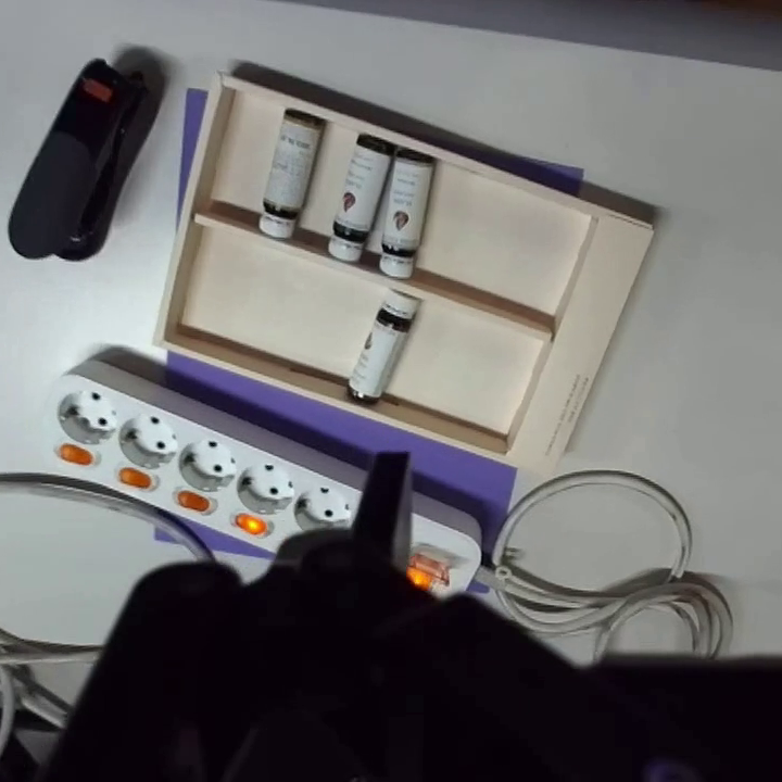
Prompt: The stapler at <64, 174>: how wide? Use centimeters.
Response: 6cm

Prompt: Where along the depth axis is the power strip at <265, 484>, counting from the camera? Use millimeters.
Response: 584mm

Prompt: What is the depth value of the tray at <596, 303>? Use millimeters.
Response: 520mm

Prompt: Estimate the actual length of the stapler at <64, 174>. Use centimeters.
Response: 13cm

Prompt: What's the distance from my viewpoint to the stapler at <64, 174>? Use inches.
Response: 19in

